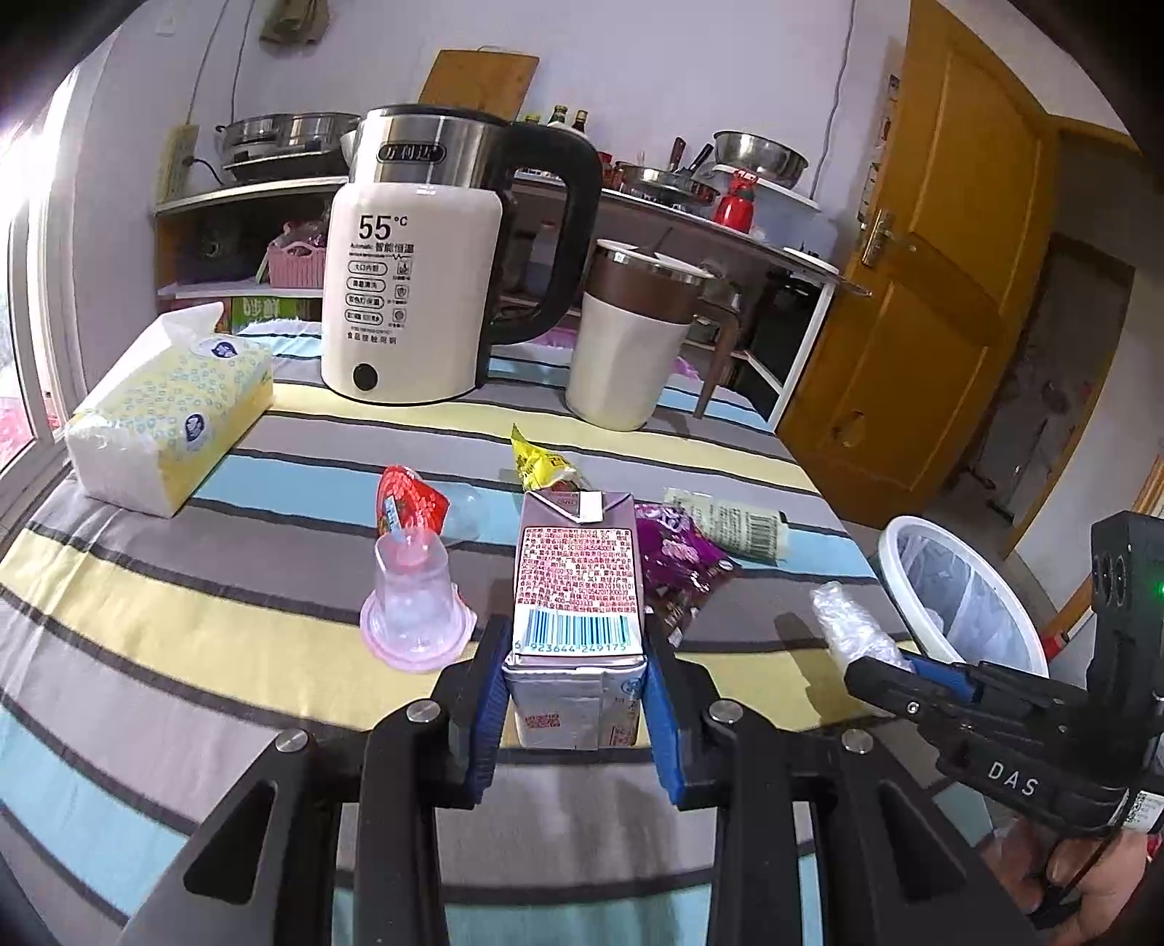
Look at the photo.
### Tell me how wide the pink-lidded box at (575,665) is.
It measures about 3.2 cm.

### Estimate depth: the white bin.
It's about 37.0 cm away.

### If I'm looking through this camera, how far away is the pink-lidded box at (575,665)?
10.0 cm.

### For this image, determine the depth of the barcode at (551,632).
Roughly 10.7 cm.

